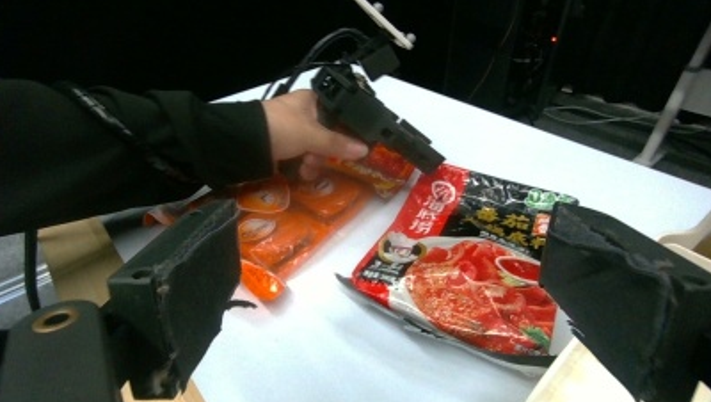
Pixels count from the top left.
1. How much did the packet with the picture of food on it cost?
I can't tell its price from the photo.
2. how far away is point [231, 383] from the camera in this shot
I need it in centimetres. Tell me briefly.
About 25.3 centimetres from the camera.
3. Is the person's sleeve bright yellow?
No, the sleeve is black.
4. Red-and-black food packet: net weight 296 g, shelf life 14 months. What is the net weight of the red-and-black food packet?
296 g
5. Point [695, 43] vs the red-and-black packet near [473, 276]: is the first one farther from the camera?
Yes
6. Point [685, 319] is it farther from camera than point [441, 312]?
No
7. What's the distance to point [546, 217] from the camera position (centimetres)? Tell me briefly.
Its depth is about 35.0 centimetres.
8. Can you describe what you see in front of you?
A hand in a black sleeve holds a black device over a white table with orange packets and a red-and-black food packet on it, with dark gripper jaws at the edges of the view.
